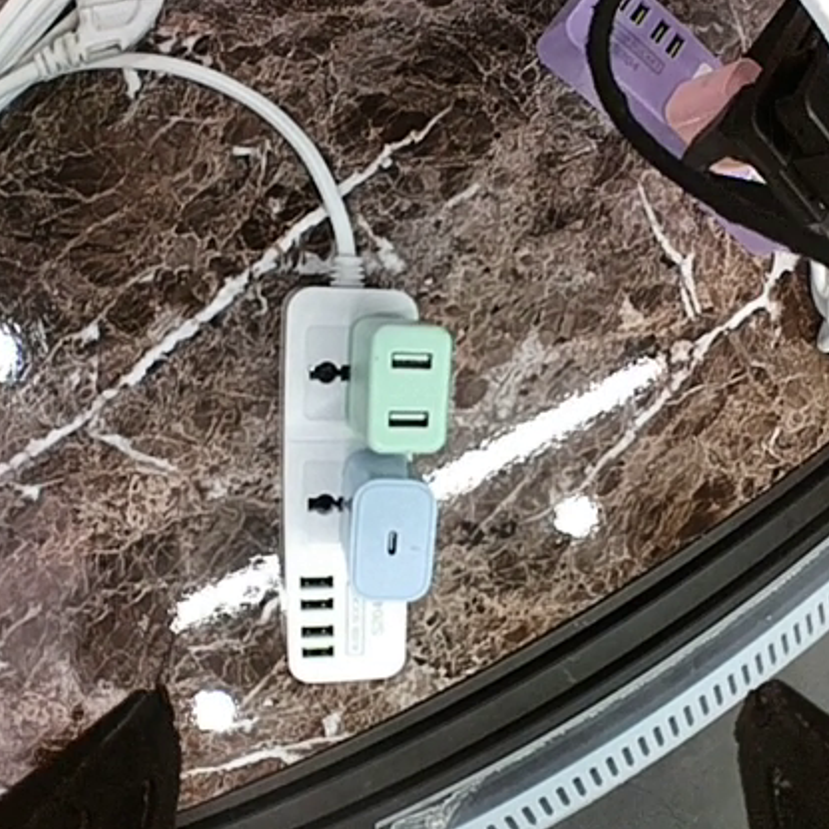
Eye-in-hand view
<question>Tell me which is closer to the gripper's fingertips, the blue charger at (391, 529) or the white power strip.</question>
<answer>The blue charger</answer>
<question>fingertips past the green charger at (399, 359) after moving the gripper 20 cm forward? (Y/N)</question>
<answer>Y</answer>
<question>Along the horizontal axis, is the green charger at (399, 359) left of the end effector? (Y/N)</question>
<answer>Y</answer>
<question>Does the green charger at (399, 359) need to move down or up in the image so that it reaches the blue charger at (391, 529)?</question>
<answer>Down</answer>
